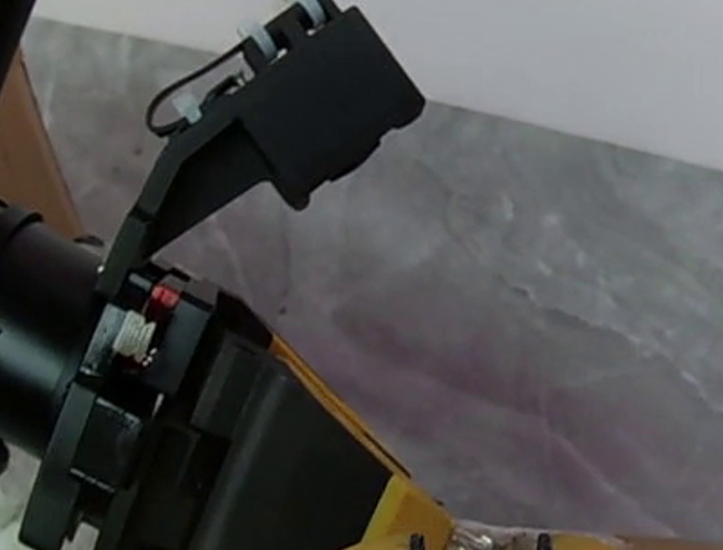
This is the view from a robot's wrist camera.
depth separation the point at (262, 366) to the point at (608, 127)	38 cm
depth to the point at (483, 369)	42 cm
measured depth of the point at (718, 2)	44 cm
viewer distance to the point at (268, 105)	18 cm
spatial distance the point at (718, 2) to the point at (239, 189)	39 cm
